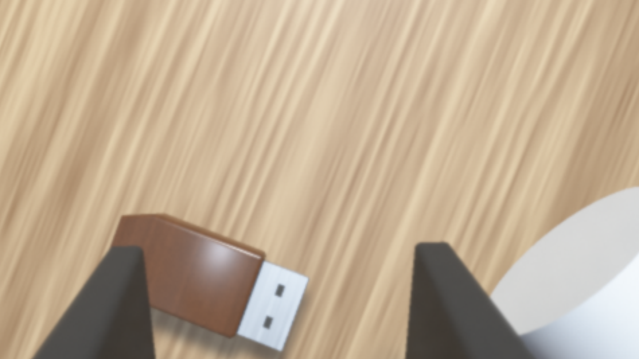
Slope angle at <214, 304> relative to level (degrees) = 0
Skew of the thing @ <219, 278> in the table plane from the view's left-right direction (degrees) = 20
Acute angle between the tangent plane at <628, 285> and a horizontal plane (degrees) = 1
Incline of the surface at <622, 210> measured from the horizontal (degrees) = 90
